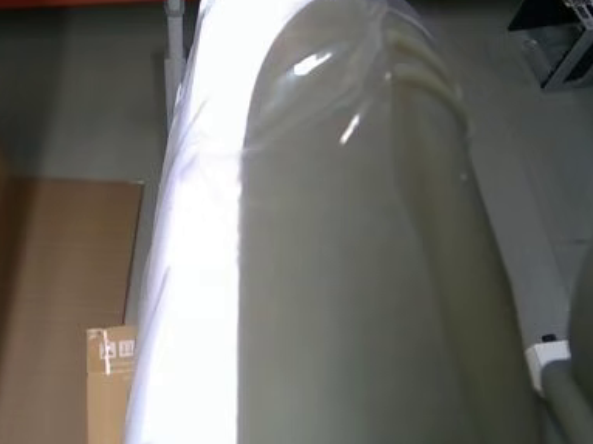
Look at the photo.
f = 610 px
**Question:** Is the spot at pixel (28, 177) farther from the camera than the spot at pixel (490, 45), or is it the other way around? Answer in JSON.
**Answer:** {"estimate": "spot at pixel (490, 45)"}

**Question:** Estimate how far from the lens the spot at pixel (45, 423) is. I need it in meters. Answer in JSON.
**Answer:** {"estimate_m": 1.11}

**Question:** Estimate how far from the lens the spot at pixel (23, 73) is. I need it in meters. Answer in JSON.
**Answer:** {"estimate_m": 1.48}

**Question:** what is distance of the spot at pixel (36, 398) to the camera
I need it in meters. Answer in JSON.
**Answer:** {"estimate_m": 1.12}

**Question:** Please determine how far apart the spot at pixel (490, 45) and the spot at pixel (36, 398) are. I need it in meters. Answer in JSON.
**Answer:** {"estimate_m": 1.40}

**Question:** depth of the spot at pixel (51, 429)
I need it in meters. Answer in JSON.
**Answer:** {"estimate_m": 1.11}

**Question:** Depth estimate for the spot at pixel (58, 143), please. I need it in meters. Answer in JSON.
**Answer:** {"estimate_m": 1.40}

